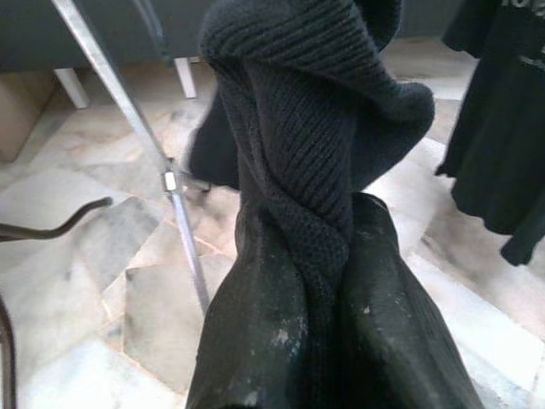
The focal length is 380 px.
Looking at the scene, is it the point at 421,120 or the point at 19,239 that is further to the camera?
the point at 19,239

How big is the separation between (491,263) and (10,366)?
1.015m

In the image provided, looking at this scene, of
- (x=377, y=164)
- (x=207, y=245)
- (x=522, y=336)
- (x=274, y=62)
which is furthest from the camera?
(x=207, y=245)

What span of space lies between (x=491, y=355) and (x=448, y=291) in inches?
5.75

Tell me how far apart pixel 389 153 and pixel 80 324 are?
0.936m

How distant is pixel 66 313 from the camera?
2.866 ft

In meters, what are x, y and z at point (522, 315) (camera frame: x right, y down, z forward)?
(0.527, 0.235, 0.793)

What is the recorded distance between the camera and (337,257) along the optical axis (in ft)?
0.208

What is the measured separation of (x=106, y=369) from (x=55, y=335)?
152mm

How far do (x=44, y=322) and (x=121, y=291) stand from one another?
6.87 inches

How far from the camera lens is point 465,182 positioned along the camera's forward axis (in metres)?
0.834

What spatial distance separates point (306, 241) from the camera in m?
0.063

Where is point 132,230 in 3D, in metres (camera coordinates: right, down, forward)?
(-0.364, 0.069, 1.003)

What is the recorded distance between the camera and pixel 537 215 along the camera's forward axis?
2.251 ft

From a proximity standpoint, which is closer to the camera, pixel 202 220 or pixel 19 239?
pixel 19 239

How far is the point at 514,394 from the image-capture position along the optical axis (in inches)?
27.79

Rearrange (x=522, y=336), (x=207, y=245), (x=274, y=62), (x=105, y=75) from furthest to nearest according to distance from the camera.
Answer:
(x=207, y=245) → (x=522, y=336) → (x=105, y=75) → (x=274, y=62)

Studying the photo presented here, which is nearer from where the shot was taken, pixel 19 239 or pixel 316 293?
pixel 316 293

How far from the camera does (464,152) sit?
84.6 centimetres

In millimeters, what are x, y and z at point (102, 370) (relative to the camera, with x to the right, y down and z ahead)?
(-349, 341, 793)

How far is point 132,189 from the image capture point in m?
1.096

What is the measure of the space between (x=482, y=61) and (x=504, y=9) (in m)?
0.101

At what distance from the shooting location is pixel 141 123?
58.6cm
